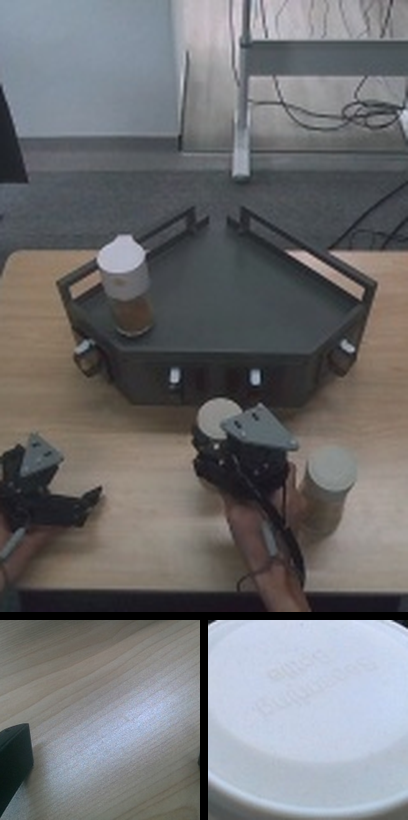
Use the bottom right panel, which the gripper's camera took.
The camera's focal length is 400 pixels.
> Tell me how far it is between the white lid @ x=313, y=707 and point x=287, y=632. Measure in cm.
Approx. 2.1 centimetres.
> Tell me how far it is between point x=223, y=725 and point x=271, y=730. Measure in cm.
Approx. 0.8 centimetres.
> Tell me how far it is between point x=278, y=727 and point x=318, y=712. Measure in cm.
Approx. 0.8 centimetres.
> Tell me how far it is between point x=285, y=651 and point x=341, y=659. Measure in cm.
Approx. 1.1 centimetres.
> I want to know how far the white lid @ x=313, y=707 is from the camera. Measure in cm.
Approx. 6.9 centimetres.
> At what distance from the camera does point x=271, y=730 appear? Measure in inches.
Approx. 2.5 inches.
